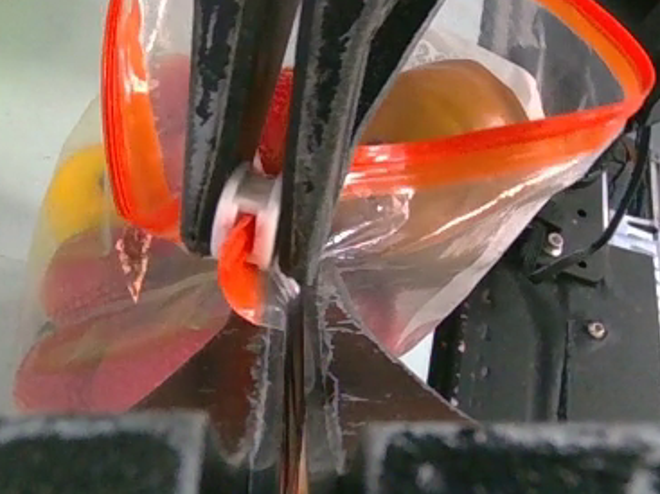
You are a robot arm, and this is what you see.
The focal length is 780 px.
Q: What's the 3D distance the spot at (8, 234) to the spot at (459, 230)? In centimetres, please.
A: 29.2 centimetres
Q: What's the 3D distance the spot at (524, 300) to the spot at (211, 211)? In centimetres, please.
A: 35.0 centimetres
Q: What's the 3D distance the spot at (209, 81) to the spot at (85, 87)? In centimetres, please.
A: 37.9 centimetres
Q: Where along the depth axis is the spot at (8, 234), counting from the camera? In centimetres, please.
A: 38.8 centimetres
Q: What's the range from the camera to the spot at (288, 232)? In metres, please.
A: 0.118 metres
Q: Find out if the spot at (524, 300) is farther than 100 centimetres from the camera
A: no
